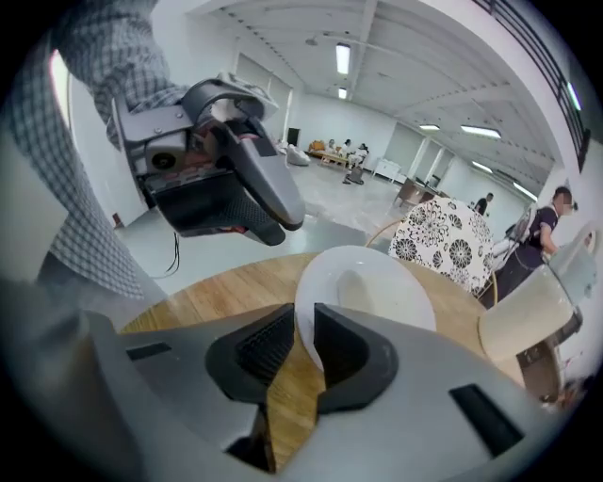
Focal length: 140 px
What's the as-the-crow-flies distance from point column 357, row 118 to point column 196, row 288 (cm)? Approx. 598.9 cm.
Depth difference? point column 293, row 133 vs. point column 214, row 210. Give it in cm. Approx. 401.4 cm.
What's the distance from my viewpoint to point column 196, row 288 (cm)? Approx. 10.7 cm.
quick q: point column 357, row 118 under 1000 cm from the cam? Yes.
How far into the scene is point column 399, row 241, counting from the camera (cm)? Approx. 44.5 cm.
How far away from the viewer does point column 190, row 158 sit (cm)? Approx. 8.8 cm.
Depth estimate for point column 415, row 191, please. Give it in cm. Approx. 305.8 cm.
